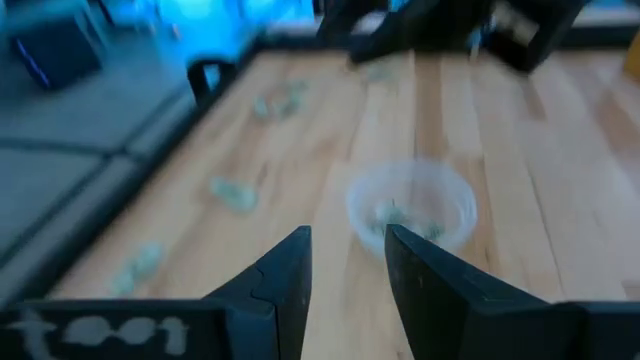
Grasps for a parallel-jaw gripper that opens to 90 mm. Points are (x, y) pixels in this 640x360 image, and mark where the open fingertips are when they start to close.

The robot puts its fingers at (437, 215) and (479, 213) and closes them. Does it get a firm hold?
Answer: Yes

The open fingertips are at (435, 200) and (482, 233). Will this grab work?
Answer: No

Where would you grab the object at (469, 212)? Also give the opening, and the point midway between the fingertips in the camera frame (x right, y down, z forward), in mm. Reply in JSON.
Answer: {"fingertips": [[441, 223], [477, 219]], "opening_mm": 32, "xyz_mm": [122, 34, 286]}

